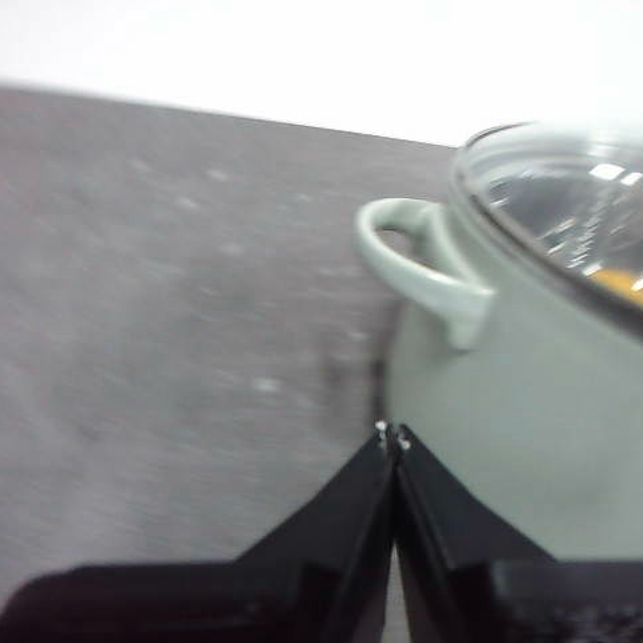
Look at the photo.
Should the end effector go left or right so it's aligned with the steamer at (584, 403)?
Right

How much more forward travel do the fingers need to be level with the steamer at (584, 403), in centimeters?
4.7 cm

